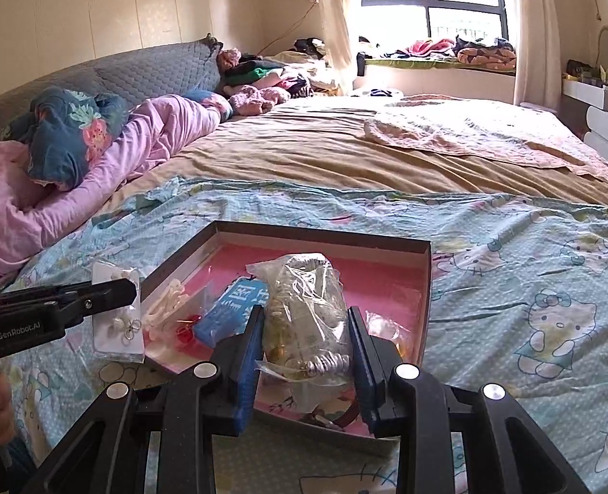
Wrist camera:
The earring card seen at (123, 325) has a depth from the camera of 0.152 meters.
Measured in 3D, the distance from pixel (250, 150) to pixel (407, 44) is 2.602 meters.
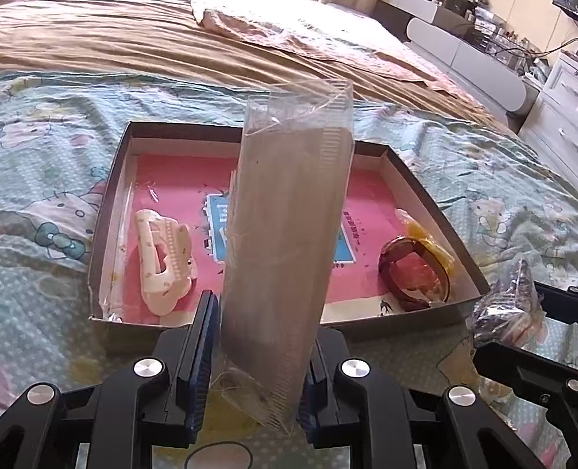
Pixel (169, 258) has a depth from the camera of 0.221 meters.
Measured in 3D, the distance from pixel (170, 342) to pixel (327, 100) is 0.075 meters.
